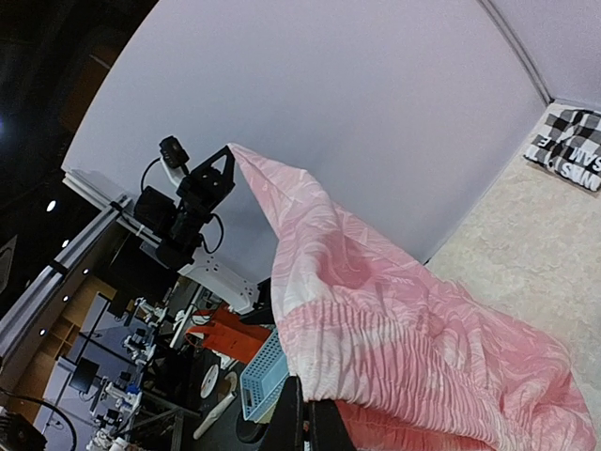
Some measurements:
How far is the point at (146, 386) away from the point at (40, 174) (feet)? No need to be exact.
around 9 feet
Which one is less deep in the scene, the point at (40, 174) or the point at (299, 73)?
the point at (299, 73)
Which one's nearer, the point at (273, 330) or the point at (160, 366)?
the point at (273, 330)
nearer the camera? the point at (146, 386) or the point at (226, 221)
the point at (226, 221)
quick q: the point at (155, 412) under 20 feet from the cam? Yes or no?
yes
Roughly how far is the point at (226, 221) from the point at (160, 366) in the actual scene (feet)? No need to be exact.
around 11 feet
